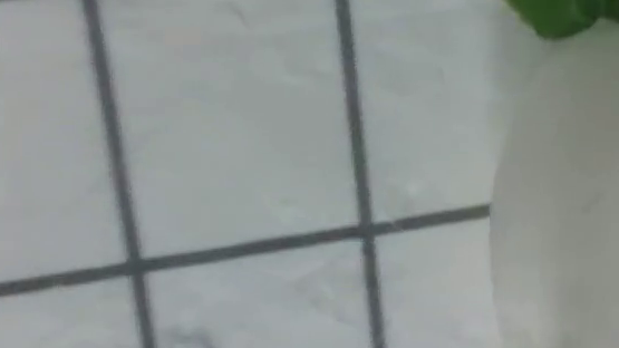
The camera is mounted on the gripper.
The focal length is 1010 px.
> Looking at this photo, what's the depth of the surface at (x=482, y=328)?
Estimated at 19.3 centimetres.
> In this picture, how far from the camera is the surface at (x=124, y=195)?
Estimated at 18.3 centimetres.
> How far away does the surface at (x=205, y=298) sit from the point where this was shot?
Its depth is about 18.7 centimetres.
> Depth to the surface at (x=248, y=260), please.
The depth is 18.6 centimetres.
